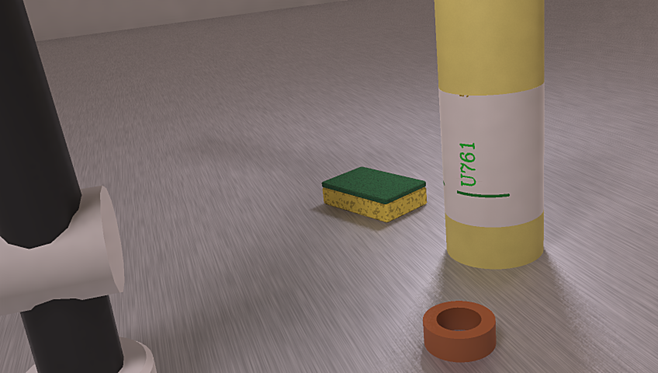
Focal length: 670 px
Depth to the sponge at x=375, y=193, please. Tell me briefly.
The scene depth at the sponge at x=375, y=193 is 717 mm.

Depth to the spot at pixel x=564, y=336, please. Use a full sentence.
The scene depth at the spot at pixel x=564, y=336 is 482 mm.

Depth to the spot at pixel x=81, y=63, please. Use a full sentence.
The scene depth at the spot at pixel x=81, y=63 is 2260 mm.

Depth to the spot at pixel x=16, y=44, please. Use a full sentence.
The scene depth at the spot at pixel x=16, y=44 is 328 mm.

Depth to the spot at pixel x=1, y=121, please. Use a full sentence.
The scene depth at the spot at pixel x=1, y=121 is 336 mm.

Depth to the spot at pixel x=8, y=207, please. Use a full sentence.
The scene depth at the spot at pixel x=8, y=207 is 363 mm.

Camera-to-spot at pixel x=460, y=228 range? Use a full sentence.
The spot at pixel x=460, y=228 lies at roughly 593 mm from the camera.

